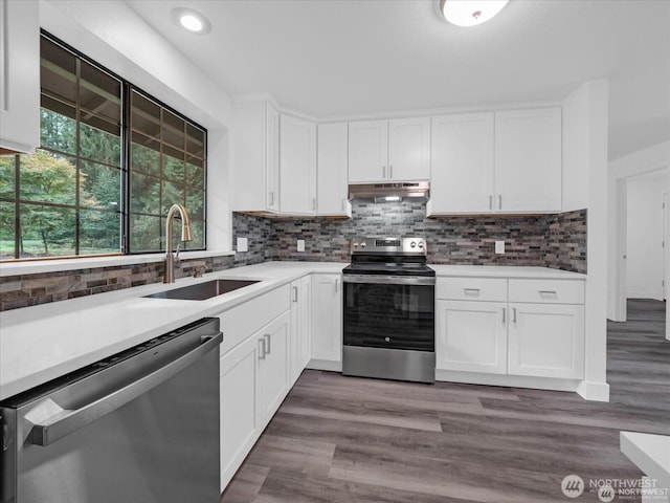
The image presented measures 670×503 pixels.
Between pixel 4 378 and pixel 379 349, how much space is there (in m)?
2.29

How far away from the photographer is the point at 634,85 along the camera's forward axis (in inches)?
95.3

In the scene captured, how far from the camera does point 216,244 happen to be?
2582mm

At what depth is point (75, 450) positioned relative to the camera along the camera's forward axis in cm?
69

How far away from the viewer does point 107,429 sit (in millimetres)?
765

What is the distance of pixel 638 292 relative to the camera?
6.17 m

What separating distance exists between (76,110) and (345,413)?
222 centimetres

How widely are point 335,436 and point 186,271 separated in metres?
1.37

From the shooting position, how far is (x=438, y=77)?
7.36ft

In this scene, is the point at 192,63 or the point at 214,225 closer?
the point at 192,63

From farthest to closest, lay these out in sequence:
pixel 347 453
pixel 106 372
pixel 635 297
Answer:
1. pixel 635 297
2. pixel 347 453
3. pixel 106 372

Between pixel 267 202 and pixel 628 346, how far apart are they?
404 centimetres

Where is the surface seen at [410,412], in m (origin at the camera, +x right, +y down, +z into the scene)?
(0.50, 1.05, 2.11)

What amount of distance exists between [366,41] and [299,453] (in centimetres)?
229

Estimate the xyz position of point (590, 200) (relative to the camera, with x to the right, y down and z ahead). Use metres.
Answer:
(1.83, -0.36, 2.30)

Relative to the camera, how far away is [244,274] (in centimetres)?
236

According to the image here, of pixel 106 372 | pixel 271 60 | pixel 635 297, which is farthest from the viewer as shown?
pixel 635 297

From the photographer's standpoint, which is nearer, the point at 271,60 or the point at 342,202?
the point at 271,60

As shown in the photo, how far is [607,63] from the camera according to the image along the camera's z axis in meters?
2.09

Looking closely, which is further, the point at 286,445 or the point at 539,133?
the point at 539,133

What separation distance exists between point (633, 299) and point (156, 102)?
320 inches

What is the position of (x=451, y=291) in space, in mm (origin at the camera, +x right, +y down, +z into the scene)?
(917, 317, 2529)

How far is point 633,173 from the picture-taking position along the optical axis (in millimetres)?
4438
